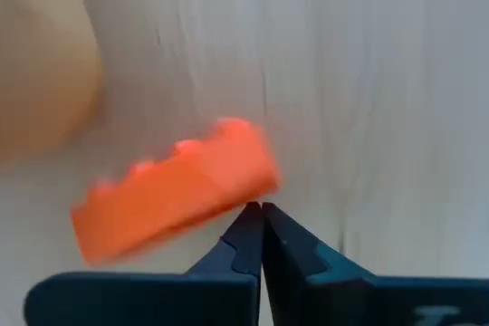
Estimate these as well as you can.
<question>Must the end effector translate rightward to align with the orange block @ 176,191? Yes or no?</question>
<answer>No</answer>
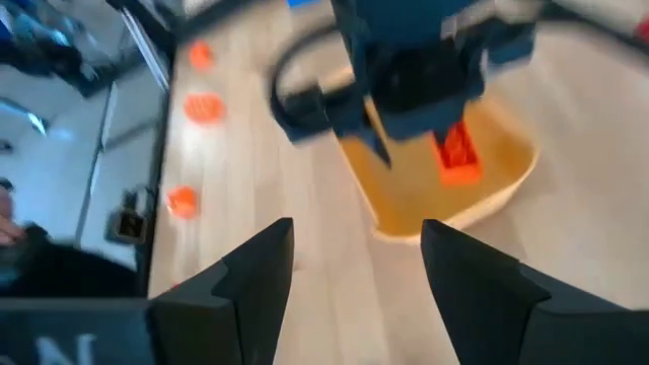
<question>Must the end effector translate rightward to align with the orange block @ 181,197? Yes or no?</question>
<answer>No</answer>
